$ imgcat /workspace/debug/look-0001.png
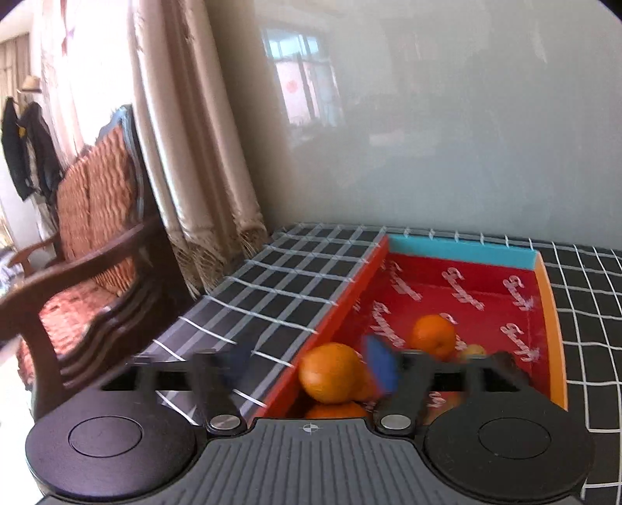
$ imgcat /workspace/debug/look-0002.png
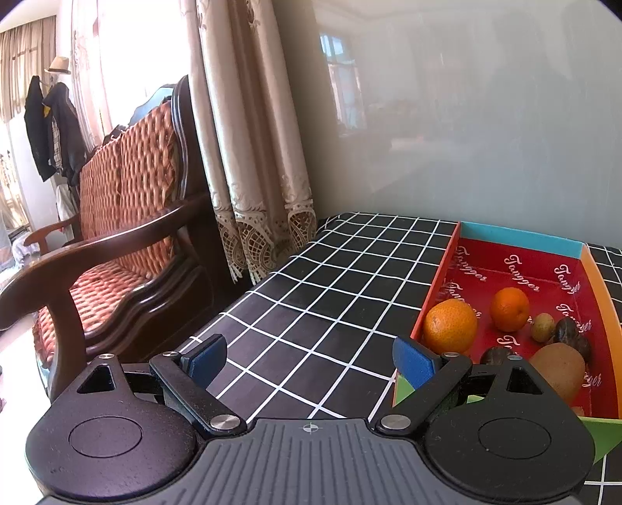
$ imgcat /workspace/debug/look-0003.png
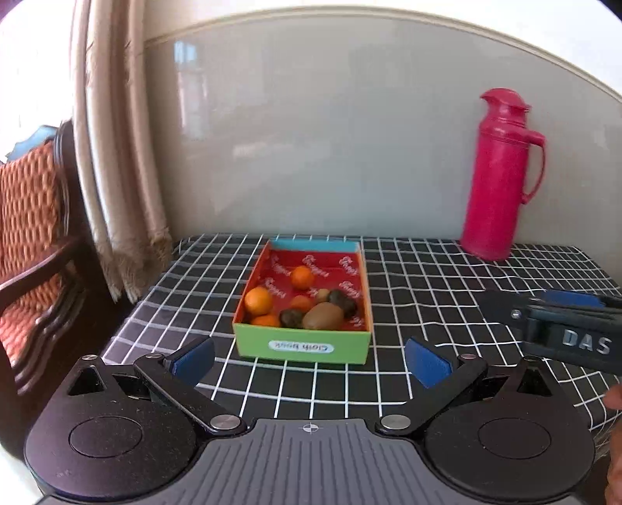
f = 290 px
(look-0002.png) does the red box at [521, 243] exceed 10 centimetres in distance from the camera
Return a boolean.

True

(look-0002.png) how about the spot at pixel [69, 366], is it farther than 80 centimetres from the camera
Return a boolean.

False

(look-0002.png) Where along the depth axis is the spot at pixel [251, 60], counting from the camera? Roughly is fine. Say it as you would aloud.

Forty-six centimetres.

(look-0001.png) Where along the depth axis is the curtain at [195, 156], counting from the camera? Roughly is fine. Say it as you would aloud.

Fifty-one centimetres.

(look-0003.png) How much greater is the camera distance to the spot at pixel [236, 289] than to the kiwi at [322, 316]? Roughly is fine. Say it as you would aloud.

Thirteen centimetres.

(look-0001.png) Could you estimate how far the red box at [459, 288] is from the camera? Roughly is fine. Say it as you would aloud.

Twenty-eight centimetres.

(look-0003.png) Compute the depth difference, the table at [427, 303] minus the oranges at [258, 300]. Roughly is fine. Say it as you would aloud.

Nine centimetres.

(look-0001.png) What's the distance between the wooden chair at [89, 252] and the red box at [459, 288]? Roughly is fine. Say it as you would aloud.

Sixty-six centimetres.

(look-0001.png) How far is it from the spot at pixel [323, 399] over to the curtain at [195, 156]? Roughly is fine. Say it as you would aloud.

Fifty-one centimetres.

